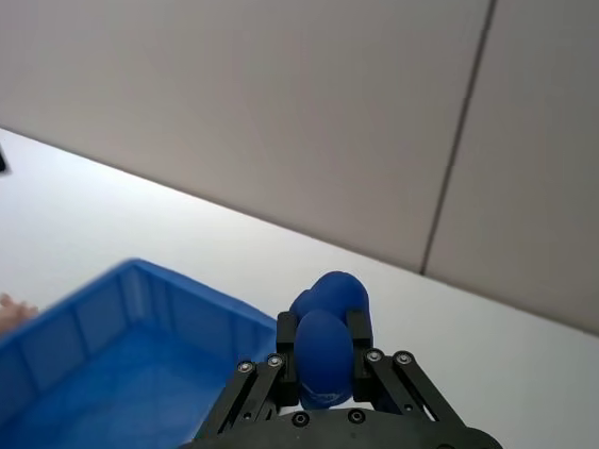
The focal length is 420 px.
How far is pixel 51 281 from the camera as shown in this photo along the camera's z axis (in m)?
0.483

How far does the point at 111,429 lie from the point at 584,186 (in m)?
0.475

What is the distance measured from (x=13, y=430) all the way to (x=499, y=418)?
0.394 meters

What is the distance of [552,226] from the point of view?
0.431 metres

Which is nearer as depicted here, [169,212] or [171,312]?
[171,312]

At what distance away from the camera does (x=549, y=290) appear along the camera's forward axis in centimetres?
46.3

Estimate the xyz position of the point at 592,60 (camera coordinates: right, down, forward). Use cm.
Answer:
(25.5, -14.4, 35.4)

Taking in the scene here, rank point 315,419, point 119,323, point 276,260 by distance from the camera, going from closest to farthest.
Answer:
point 315,419, point 119,323, point 276,260

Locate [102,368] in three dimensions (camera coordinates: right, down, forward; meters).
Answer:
(-0.175, 0.128, 0.377)

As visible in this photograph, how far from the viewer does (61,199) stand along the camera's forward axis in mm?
629

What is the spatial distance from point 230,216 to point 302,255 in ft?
0.441

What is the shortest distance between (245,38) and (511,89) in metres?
0.310

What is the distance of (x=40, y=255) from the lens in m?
0.520

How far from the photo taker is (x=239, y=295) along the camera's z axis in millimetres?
483

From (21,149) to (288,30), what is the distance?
56.7 centimetres

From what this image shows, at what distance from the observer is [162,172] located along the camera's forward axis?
2.238ft

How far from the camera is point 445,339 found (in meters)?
0.436

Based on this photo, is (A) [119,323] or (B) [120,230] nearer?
(A) [119,323]

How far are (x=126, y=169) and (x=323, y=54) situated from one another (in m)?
0.418

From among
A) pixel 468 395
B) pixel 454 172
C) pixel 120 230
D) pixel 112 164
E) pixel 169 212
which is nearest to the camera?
pixel 468 395

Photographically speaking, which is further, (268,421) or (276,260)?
(276,260)

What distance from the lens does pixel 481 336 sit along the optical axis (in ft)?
1.450

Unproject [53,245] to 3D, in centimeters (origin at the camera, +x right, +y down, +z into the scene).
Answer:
(-31.4, 2.6, 53.9)
